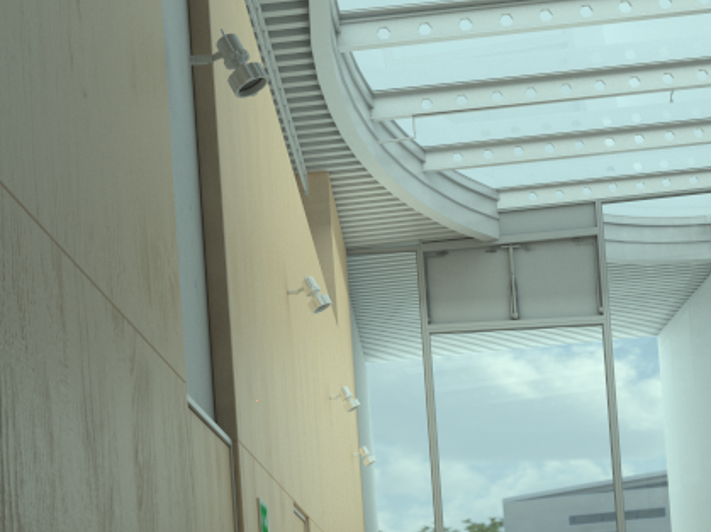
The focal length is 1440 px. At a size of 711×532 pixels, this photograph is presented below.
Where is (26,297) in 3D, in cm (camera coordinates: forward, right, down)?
(240, -51, 6)

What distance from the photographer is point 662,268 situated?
16040 mm

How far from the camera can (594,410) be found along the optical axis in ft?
51.4

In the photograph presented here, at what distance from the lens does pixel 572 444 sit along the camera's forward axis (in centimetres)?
1559

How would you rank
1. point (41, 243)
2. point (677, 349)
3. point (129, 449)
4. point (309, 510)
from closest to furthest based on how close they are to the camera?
point (41, 243) < point (129, 449) < point (309, 510) < point (677, 349)

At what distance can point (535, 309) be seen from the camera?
52.6 ft

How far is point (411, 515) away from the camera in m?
15.5

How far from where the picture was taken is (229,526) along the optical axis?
4.76 meters

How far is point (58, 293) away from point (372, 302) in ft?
44.3

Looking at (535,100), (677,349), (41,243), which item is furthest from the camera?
(677,349)

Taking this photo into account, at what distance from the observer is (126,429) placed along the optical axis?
3074 mm

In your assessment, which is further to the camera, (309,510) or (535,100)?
(535,100)

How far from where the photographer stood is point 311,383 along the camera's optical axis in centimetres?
884

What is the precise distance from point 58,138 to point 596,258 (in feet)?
45.1

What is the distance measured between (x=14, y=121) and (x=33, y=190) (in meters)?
0.12

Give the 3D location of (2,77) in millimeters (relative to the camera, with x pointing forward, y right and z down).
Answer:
(2430, -532, -271)

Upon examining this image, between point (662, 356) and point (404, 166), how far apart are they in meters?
3.84

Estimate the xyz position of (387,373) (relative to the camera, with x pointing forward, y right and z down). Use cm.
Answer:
(1588, 34, 116)

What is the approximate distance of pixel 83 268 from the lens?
2.85 metres

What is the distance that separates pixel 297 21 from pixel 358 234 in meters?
5.69

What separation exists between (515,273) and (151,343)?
1286 centimetres

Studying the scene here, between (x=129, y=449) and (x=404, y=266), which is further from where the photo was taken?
(x=404, y=266)

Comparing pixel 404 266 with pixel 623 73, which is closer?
pixel 623 73
